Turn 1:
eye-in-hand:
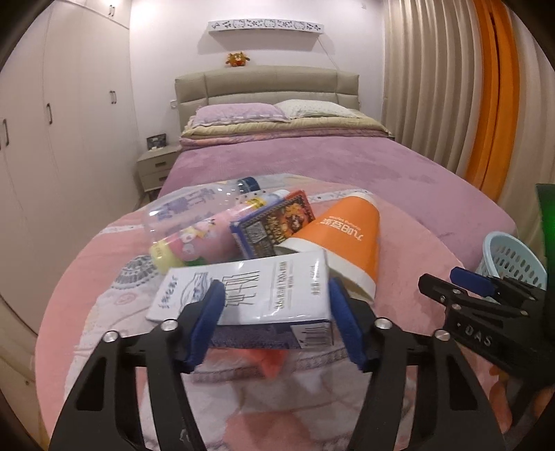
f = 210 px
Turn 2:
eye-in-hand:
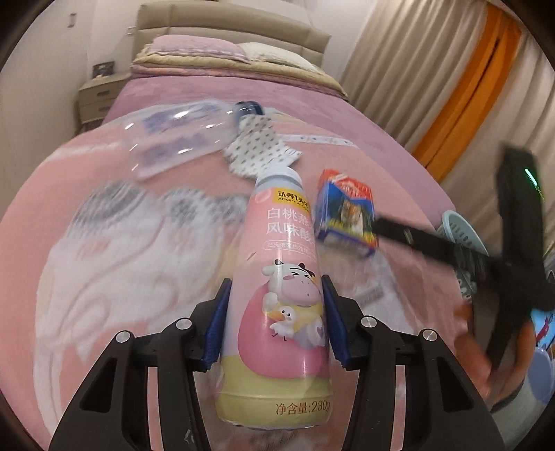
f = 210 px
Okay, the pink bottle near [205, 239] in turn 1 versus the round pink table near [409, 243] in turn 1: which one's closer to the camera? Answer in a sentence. Of the pink bottle near [205, 239] in turn 1 and the round pink table near [409, 243] in turn 1, the camera is closer to the pink bottle.
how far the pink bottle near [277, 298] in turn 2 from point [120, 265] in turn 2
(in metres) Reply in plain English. Straight-line distance, the pink bottle near [277, 298] in turn 2 to point [120, 265] in turn 2: 0.109 metres.
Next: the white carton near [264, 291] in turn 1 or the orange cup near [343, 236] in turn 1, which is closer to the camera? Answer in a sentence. In the depth comparison of the white carton near [264, 291] in turn 1 and the orange cup near [343, 236] in turn 1, the closer one is the white carton.
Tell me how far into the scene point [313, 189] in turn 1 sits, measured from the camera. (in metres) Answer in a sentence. The distance between the camera and point [313, 189] in turn 1 comes out to 0.364 metres.
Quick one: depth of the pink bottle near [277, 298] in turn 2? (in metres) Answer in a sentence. The range from the camera to the pink bottle near [277, 298] in turn 2 is 0.085 metres.
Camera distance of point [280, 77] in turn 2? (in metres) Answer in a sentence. The distance between the lens and point [280, 77] in turn 2 is 1.272 metres.
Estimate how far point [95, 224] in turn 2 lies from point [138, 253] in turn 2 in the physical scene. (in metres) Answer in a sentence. The 3D distance between point [138, 253] in turn 2 and point [95, 224] in turn 2 comes to 0.048 metres.
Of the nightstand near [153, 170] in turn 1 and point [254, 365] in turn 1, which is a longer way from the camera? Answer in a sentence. Between point [254, 365] in turn 1 and the nightstand near [153, 170] in turn 1, the one that lies farther from the camera is the nightstand near [153, 170] in turn 1.
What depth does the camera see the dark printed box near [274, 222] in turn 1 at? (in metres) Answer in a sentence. In camera coordinates, the dark printed box near [274, 222] in turn 1 has a depth of 0.222 metres.
